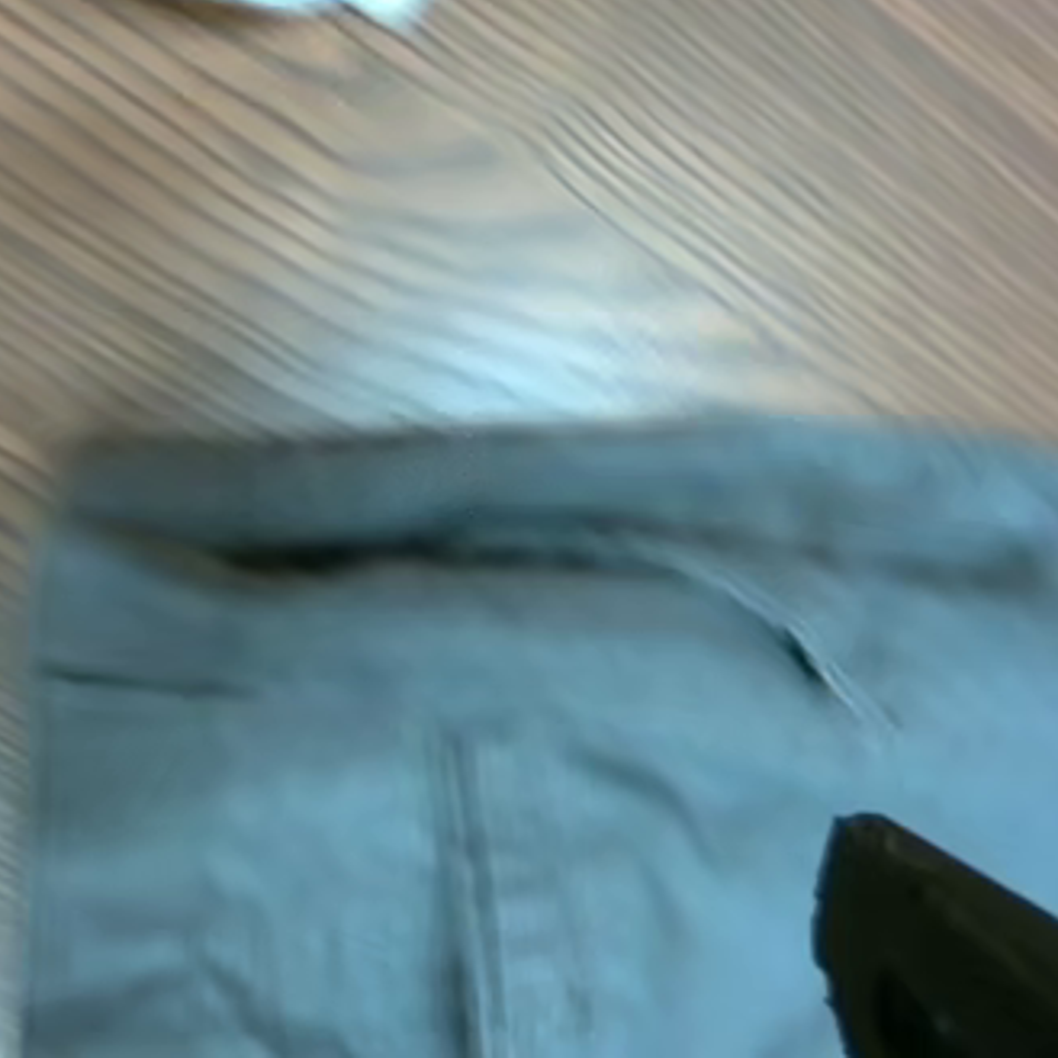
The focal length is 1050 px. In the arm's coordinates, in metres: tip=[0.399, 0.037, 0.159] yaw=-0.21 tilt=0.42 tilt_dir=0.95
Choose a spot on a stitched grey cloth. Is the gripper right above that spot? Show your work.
Stitched grey cloth: at (487, 686)
Going straight down, the gripper lands at: (267, 571)
Offset right in the picture ≈ 0.057 m
Offset up in the picture ≈ -0.031 m
Picture right, in the arm's axes = (cos(yaw), sin(yaw)) = (cos(-0.21), sin(-0.21)) = (0.978, -0.208)
Picture up, in the arm's axes = (-sin(yaw), cos(yaw)) = (0.208, 0.978)
Move = offset right × picture right + offset up × picture up = 0.057 × (0.978, -0.208) + (-0.031) × (0.208, 0.978) = (0.049, -0.042) m
New position = tip + move = (0.399, 0.037) + (0.049, -0.042) = (0.448, -0.005) m
Distance to move = √(0.049² + (-0.042)²) = 0.065 m
Lined up (within 0.02 m)? 0.065 ≥ 0.02, so no
